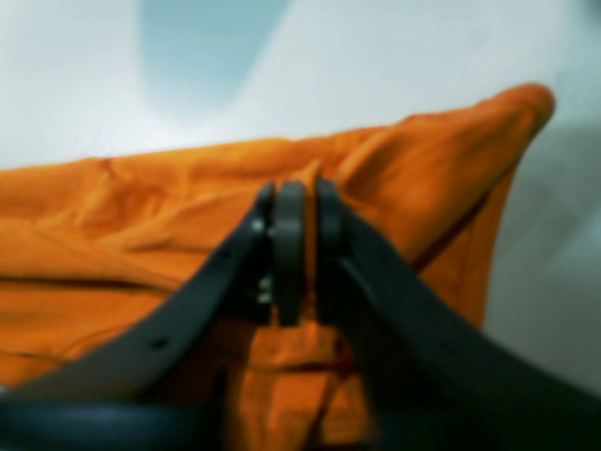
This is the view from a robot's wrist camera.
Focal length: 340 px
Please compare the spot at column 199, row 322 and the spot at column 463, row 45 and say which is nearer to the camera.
Looking at the spot at column 199, row 322 and the spot at column 463, row 45, what sits nearer the lens is the spot at column 199, row 322.
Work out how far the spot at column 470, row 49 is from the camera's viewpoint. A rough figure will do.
In this image, the depth of the spot at column 470, row 49 is roughly 14 centimetres.
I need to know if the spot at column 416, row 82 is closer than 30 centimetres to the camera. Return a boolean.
True
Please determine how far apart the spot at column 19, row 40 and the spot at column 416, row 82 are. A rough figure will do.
The actual distance between the spot at column 19, row 40 and the spot at column 416, row 82 is close to 27 centimetres.
